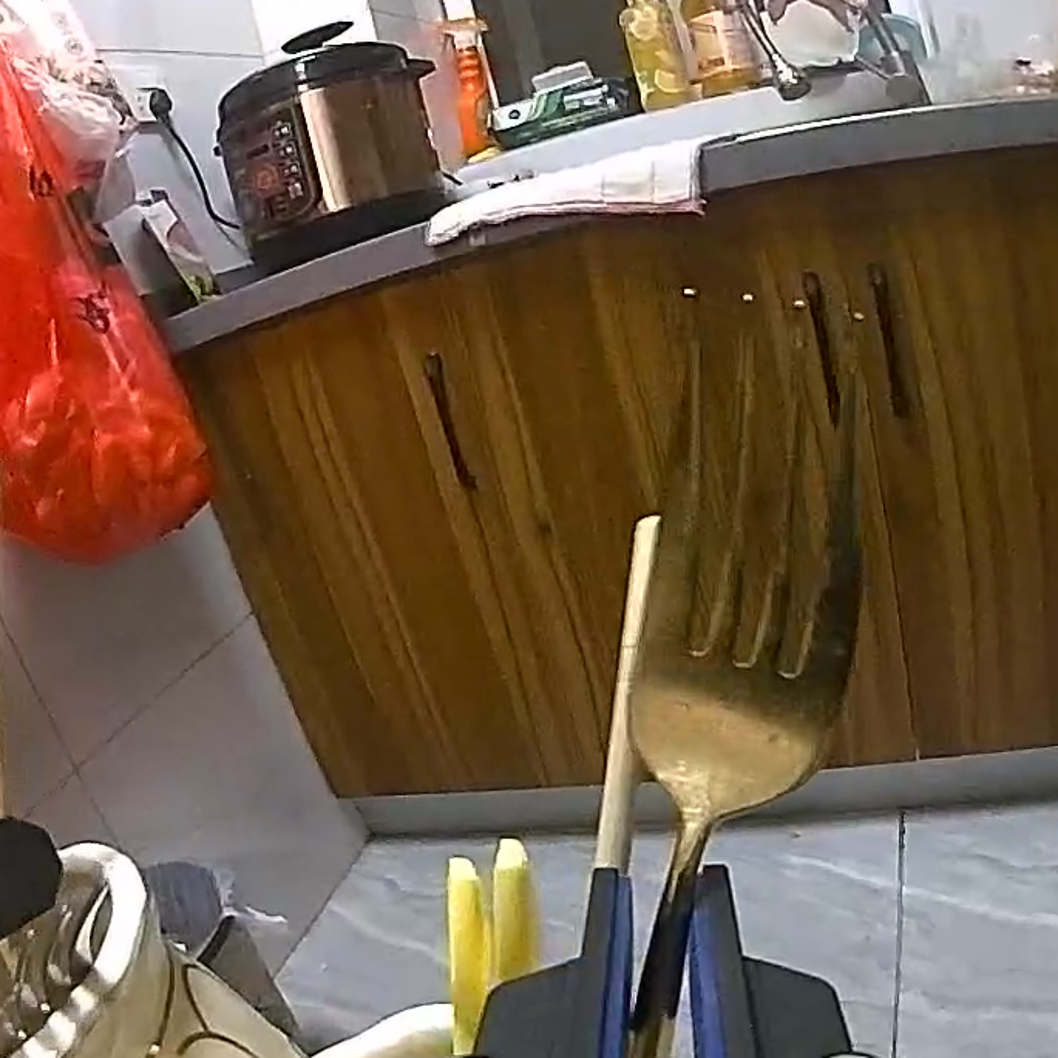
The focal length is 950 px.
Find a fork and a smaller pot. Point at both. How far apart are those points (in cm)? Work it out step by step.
Fork: pixel (742, 684), depth ≈ 10.9 cm
Smaller pot: pixel (322, 141), depth ≈ 93.7 cm
Gap in the image plane ≈ 73.3 cm
Depth gap = 93.7 − 10.9 = 82.8 cm
Total distance = √(gap in the image plane² + depth gap²) = √(73.3² + 82.8²) = 110.6 cm
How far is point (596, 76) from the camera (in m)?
1.304
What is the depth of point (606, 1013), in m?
0.088
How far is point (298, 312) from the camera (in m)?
0.941
